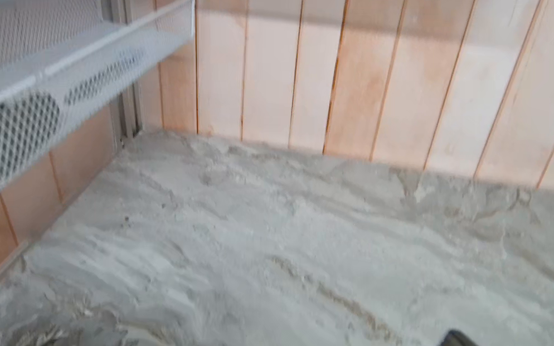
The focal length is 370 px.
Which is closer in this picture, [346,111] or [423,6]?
[423,6]

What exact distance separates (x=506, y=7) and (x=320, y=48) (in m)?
0.197

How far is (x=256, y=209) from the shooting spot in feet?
1.289

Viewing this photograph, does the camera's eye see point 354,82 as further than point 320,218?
Yes

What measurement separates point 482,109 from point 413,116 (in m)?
0.077

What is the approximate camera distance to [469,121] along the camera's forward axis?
1.514 ft

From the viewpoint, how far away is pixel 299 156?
47.7cm

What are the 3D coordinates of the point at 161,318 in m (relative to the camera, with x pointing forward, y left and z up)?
(0.290, 0.089, -0.102)

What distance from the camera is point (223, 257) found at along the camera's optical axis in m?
0.340

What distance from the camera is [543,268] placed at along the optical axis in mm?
359

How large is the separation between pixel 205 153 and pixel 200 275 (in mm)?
182

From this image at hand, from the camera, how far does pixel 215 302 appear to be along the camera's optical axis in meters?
0.304

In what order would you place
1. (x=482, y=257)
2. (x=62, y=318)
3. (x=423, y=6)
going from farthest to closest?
(x=423, y=6) > (x=482, y=257) > (x=62, y=318)

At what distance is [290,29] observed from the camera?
0.428 metres

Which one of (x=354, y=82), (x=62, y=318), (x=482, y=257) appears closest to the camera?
(x=62, y=318)

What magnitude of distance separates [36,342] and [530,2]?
0.528 m

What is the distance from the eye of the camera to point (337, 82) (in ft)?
1.486

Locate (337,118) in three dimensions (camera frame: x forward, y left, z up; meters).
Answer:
(0.477, -0.075, 0.065)

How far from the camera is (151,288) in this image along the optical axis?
310 mm

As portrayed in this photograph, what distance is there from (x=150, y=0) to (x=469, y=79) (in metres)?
0.385

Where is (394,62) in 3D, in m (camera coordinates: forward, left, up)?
(0.436, -0.135, 0.121)

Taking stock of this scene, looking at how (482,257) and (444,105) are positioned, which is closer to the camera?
(482,257)

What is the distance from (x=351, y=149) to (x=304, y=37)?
0.494 feet
